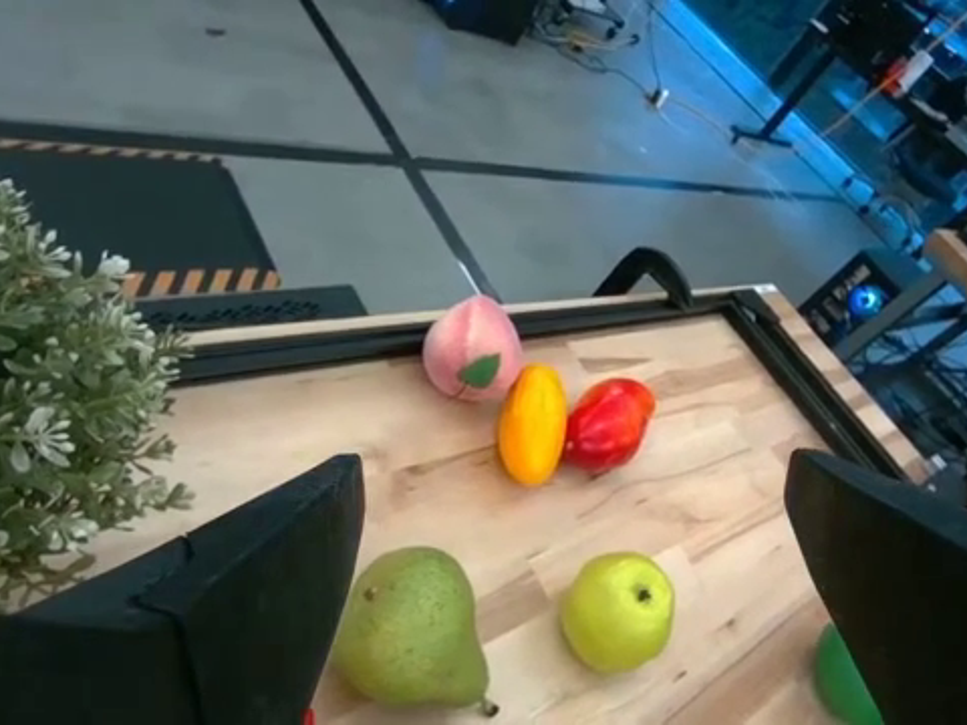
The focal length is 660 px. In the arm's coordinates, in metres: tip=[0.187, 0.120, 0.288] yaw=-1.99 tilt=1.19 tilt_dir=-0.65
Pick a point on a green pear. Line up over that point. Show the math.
Green pear: pixel (409, 657)
Where the gripper would land: below the image
Gap right in the image ≈ 0.063 m
Gap up in the image ≈ 0.064 m
Image right, in the arm's axes = (cos(yaw), sin(yaw)) = (cos(-1.99), sin(-1.99)) = (-0.407, -0.913)
Image up, in the arm's axes = (-sin(yaw), cos(yaw)) = (0.913, -0.407)
Move = gap right × image right + gap up × image up = 0.063 × (-0.407, -0.913) + 0.064 × (0.913, -0.407) = (0.033, -0.084) m
New position = tip + move = (0.187, 0.120) + (0.033, -0.084) = (0.220, 0.036) m
Distance to move = √(0.033² + (-0.084)²) = 0.090 m
Lined up before moving (within 0.02 m)? 0.090 ≥ 0.02, so no
